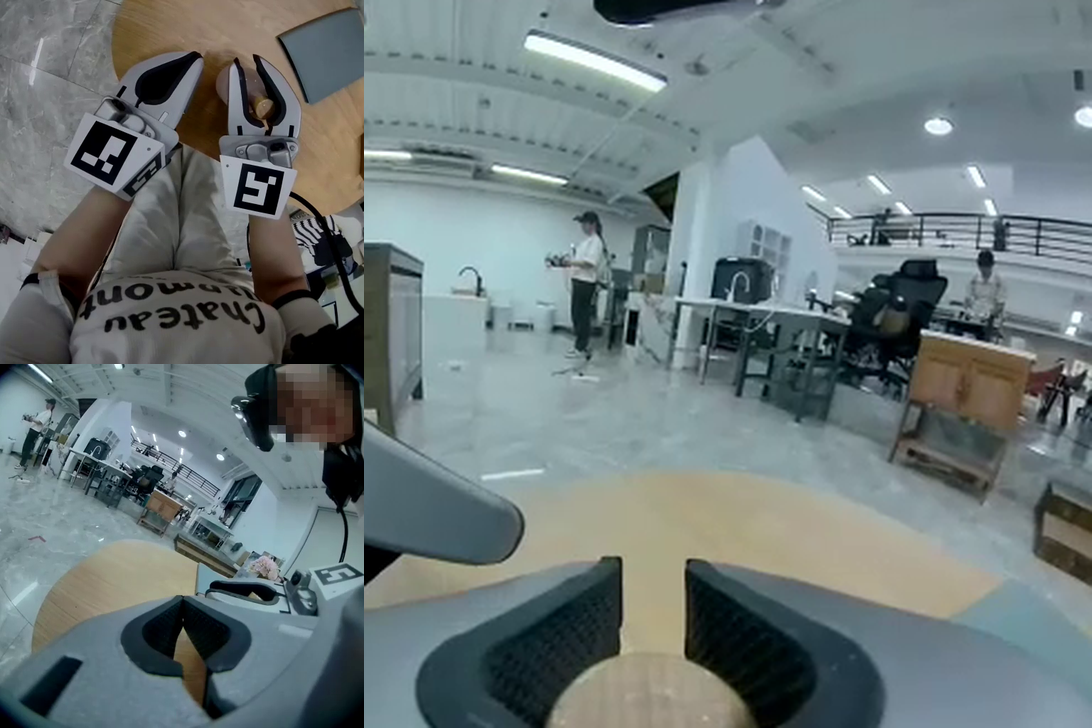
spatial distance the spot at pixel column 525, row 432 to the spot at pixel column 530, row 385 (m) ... 0.85
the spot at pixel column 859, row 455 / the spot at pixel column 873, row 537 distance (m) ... 1.83
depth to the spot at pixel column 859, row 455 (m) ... 1.93
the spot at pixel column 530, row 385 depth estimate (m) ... 2.03
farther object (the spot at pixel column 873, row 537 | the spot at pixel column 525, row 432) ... spot at pixel column 525, row 432
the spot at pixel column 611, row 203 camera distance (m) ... 5.05
